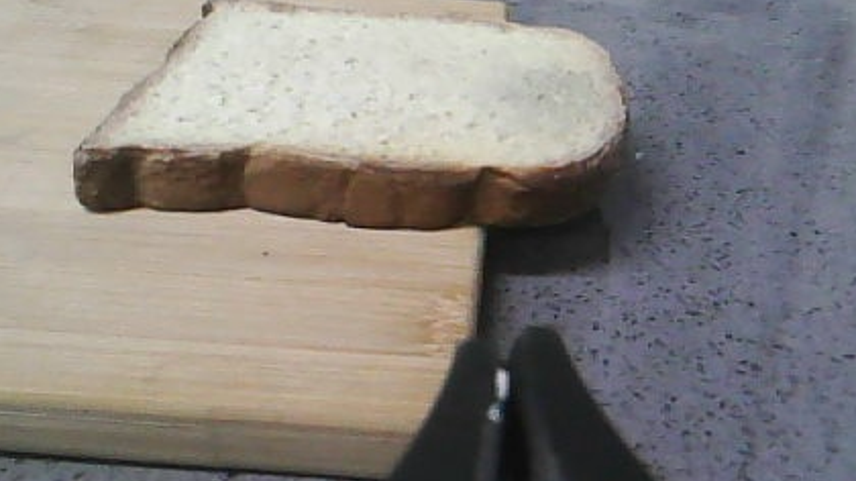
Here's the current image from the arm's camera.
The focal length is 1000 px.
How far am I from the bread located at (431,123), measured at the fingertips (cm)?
Looks like 16.1 cm.

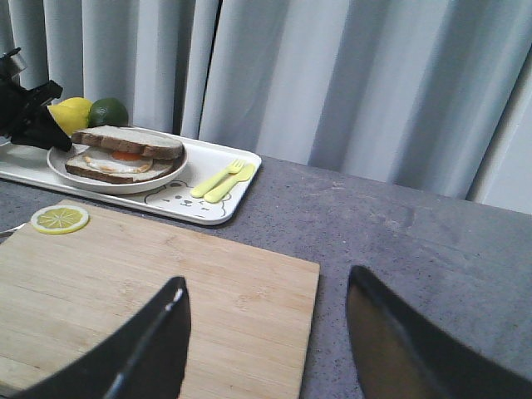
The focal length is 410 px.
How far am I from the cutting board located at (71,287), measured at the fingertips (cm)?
Looks like 32.4 cm.

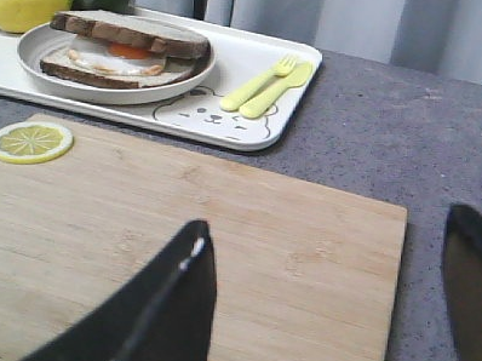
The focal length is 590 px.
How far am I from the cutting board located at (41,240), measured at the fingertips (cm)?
Looks like 32.8 cm.

